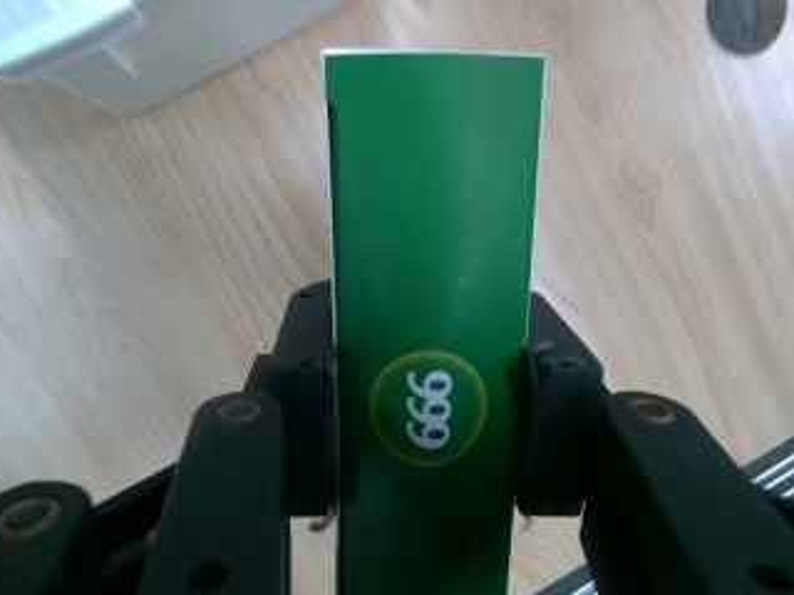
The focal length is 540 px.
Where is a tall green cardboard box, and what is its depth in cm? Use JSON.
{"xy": [432, 112], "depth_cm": 7.4}
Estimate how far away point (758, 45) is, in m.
0.300
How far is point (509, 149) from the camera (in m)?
0.075
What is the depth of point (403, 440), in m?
0.084
